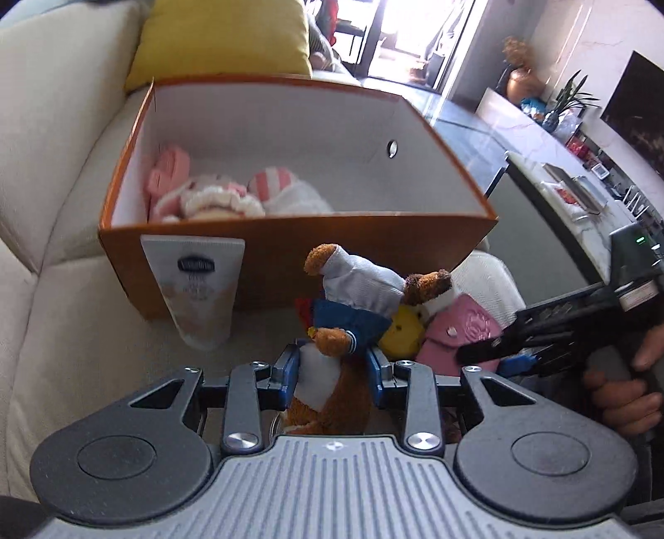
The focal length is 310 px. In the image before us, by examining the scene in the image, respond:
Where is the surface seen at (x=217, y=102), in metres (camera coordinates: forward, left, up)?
(0.256, 0.122, 0.179)

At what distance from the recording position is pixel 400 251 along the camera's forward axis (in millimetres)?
219

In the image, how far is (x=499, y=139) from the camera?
6.308ft

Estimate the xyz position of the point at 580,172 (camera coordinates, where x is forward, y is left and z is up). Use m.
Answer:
(1.425, -1.560, 0.688)

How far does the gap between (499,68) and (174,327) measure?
286.1 cm

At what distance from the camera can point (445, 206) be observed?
282 mm

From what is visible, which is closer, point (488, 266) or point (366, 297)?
point (366, 297)

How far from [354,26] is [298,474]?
86.71 inches

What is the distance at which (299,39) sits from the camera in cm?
54.2

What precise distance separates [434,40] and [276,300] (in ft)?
10.372

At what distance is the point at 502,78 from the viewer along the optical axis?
1.845m

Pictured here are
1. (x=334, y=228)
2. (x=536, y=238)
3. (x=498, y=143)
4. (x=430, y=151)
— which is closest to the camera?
(x=334, y=228)

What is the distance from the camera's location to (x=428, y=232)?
0.208 m

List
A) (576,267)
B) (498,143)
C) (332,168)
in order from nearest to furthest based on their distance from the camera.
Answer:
(332,168)
(576,267)
(498,143)

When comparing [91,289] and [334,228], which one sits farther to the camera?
[91,289]

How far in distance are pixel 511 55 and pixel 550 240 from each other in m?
2.120

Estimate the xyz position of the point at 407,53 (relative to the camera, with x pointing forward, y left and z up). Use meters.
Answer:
(2.452, -0.708, 2.316)

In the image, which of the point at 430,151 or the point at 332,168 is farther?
the point at 332,168

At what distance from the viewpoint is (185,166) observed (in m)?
0.249

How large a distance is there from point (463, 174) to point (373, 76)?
2379 millimetres

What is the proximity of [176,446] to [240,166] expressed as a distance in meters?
0.323

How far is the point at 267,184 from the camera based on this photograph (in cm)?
23.3

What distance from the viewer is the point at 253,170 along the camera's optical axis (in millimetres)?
322
